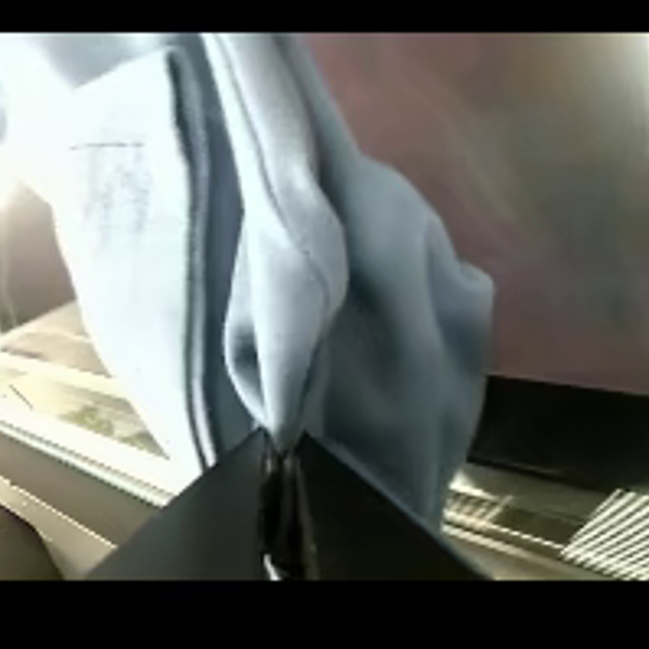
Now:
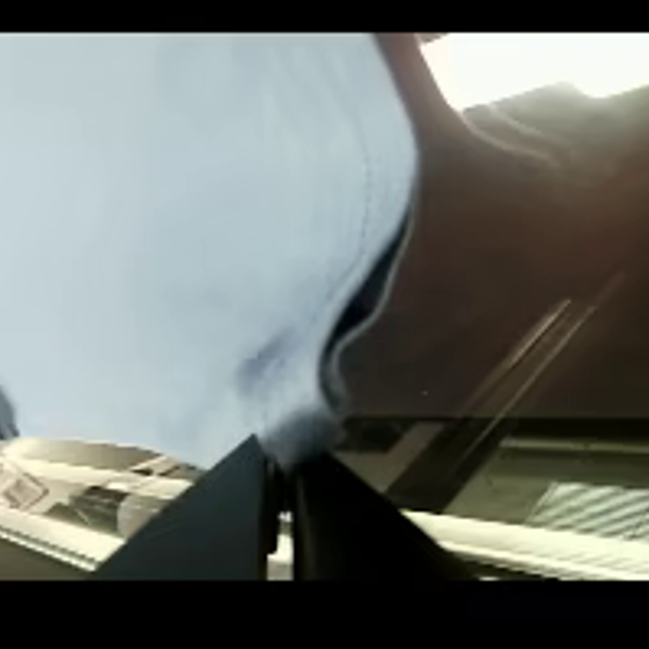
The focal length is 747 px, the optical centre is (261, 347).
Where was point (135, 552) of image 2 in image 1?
on the gripper
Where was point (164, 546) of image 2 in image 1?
on the gripper
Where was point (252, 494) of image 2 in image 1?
on the gripper
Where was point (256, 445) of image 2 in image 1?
on the gripper
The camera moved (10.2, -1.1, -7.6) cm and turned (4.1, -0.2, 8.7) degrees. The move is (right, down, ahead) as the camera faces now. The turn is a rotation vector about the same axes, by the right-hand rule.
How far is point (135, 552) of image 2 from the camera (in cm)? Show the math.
Match in image 1: it moves with the camera, so can't triangulate
Estimated depth ≈ 10.6 cm
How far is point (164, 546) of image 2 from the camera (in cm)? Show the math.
Match in image 1: it moves with the camera, so can't triangulate
Estimated depth ≈ 10.8 cm
